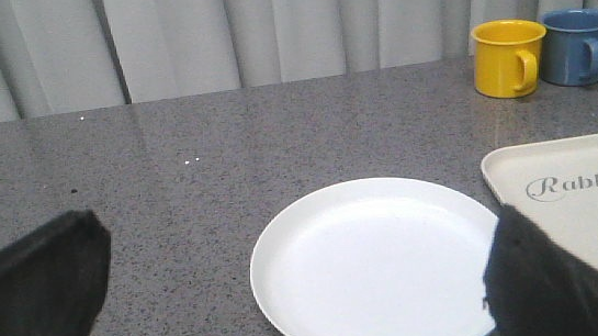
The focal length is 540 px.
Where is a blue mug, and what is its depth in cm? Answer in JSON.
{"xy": [575, 44], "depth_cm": 58.0}
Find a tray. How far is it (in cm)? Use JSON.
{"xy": [582, 187], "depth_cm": 43.8}
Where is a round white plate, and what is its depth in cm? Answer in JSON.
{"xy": [368, 267], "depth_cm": 40.0}
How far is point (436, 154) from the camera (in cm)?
52.5
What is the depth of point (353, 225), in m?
0.443
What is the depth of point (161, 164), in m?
0.580
